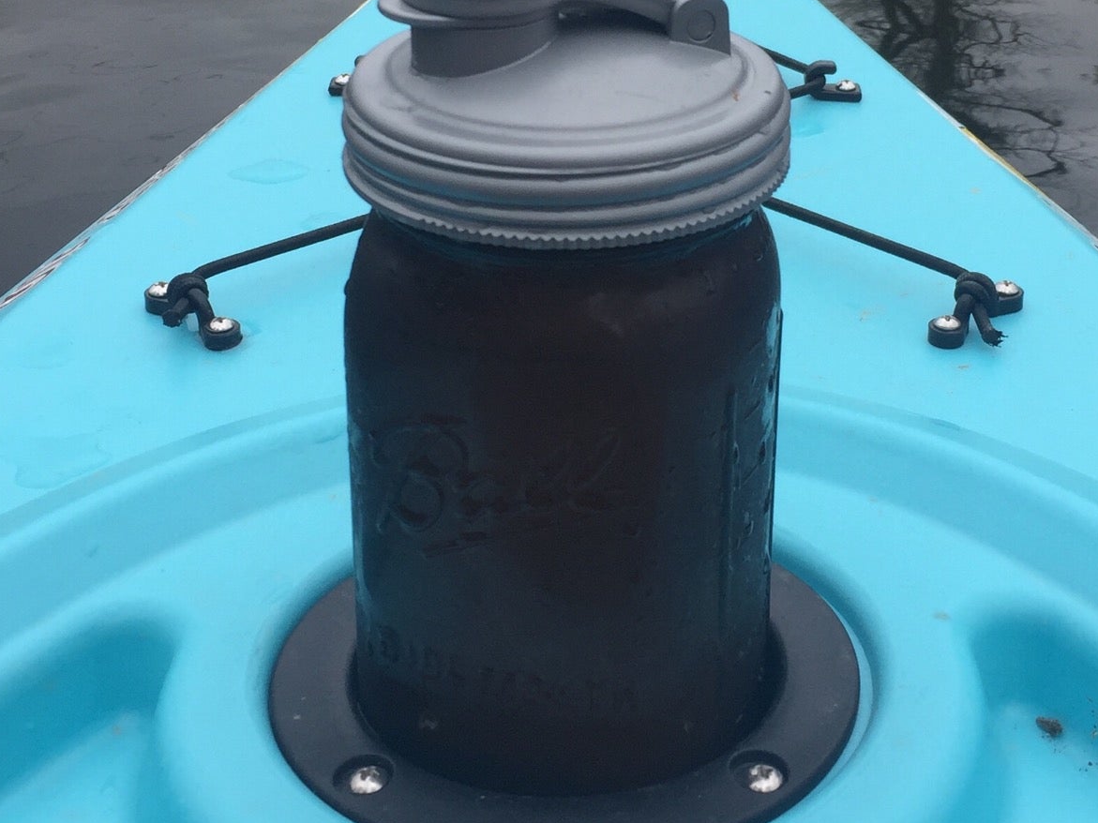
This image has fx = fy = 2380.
1. Tell me the distance from the viewpoint to the black rubber cup holder.
About 0.527 m.
2. Tell me the distance from the viewpoint to the pour spout cap.
About 0.477 m.
3. Tell me the distance from the viewpoint to the gray jar lid.
About 0.473 m.
4. Tell me the distance from the viewpoint to the spot at [462, 522].
About 0.499 m.
5. Tell me the distance from the viewpoint to the spot at [239, 806].
About 0.536 m.
6. Tell me the distance from the viewpoint to the spot at [560, 174].
About 0.459 m.
7. Give an estimate of the distance between the gray jar lid at pixel [561, 101] and the pour spout cap at pixel [533, 1].
About 0.021 m.
